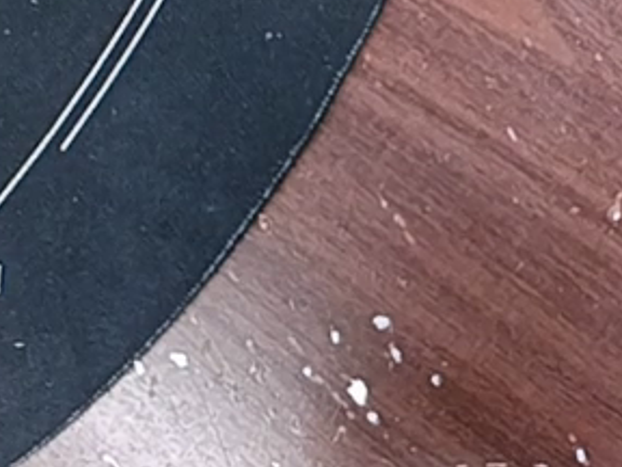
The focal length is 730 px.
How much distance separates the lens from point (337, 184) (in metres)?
0.15

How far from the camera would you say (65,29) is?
0.542ft

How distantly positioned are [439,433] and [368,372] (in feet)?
0.07

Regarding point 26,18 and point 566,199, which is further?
point 26,18

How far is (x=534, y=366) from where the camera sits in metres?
0.14

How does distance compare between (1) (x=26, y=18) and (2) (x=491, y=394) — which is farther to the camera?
(1) (x=26, y=18)

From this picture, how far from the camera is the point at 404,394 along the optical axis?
150mm

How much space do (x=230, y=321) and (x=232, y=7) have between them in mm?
69

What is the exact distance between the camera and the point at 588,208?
0.475 ft

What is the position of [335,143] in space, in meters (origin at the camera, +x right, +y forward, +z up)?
(0.005, 0.155, 0.019)

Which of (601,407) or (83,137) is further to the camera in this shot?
(83,137)

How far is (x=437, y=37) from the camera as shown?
152 millimetres

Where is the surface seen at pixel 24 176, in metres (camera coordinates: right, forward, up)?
(-0.068, 0.165, 0.014)

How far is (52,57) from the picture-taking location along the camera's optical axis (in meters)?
0.17

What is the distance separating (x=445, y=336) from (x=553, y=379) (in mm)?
25

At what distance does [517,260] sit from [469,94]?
0.04 metres

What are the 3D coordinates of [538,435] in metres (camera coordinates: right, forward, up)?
(0.047, 0.145, -0.042)

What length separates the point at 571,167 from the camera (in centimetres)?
14.6

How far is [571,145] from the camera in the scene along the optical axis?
14.6 cm

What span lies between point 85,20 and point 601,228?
0.13m

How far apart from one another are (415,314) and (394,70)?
5.2 cm
